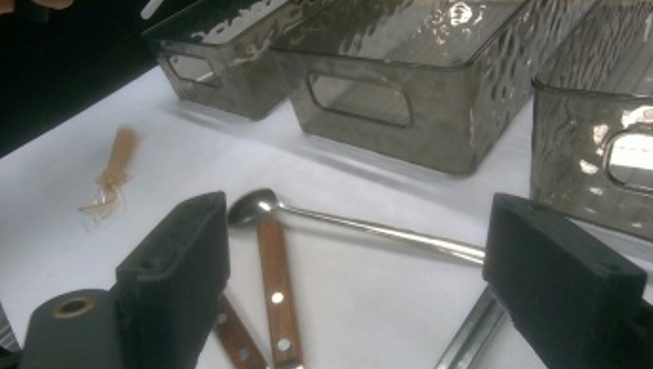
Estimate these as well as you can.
> Which is the more faraway one, pixel (267, 122) or pixel (553, 172)? Reply in plain English.
The more distant is pixel (267, 122).
> which one closer to camera, pixel (265, 352) or pixel (189, 90)? Reply in plain English.
Pixel (265, 352) is in front.
> How much distance separates the camera from pixel (212, 231)? No need to be exact. Reply in plain English.
Roughly 86 mm from the viewpoint.
> Estimate the distance between the camera and pixel (284, 223). No need to be exact. Reply in plain English.
It's about 272 mm away.
